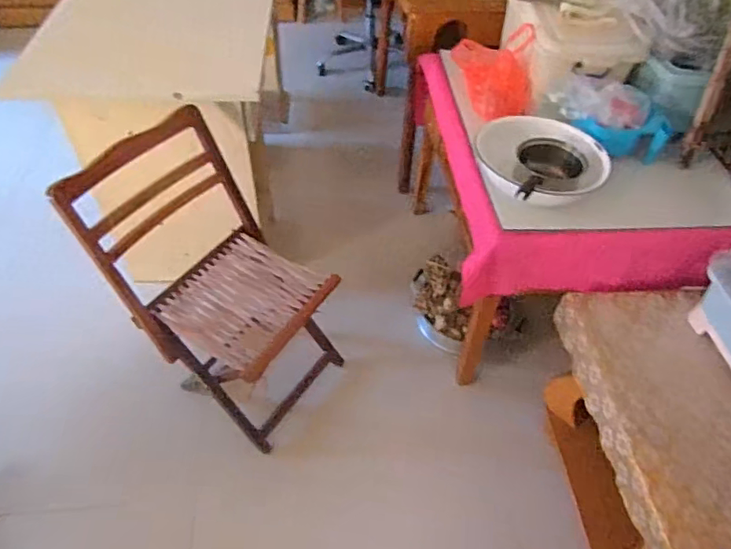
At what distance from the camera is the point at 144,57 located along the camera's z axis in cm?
149.2

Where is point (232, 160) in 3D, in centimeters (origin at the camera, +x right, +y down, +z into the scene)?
(-35.4, -30.4, 144.3)

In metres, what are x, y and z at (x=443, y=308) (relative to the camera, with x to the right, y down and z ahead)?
(0.245, 0.107, 1.703)

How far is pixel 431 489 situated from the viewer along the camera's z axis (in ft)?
5.262

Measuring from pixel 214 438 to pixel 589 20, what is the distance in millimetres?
1614

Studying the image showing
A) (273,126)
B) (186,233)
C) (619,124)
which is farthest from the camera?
(273,126)

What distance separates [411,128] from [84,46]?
1083mm

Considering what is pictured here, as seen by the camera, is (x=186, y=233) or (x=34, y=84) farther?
(x=186, y=233)

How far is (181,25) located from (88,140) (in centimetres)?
43.2

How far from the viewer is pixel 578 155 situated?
4.054 feet

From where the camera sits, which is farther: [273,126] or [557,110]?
[273,126]

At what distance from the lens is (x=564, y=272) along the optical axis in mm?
1309

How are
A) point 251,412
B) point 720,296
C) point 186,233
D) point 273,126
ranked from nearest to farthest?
1. point 720,296
2. point 251,412
3. point 186,233
4. point 273,126

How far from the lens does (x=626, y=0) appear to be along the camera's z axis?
1400 mm

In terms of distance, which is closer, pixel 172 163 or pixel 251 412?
pixel 172 163

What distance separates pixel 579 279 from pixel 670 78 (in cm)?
55.0

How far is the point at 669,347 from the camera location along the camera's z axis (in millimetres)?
1169

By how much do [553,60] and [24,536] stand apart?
1.880 metres

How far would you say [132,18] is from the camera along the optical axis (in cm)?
157.3

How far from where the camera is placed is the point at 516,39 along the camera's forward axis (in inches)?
56.14

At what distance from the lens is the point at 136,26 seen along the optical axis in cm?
155.3

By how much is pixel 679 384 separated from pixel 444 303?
716 mm

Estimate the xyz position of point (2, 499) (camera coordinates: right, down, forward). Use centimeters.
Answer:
(-97.9, 60.6, 146.7)
